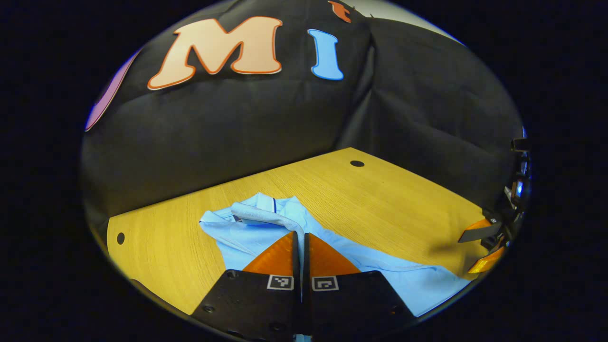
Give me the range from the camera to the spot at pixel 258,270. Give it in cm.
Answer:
About 7.5 centimeters.
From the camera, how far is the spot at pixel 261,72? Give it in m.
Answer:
About 0.296 meters.
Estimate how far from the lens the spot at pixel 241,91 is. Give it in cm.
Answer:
About 29.7 centimeters.
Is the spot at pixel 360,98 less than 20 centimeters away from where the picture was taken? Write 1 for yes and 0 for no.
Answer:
0
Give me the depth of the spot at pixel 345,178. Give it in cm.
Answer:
About 42.7 centimeters.
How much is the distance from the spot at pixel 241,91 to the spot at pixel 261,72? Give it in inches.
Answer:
About 3.1 inches.
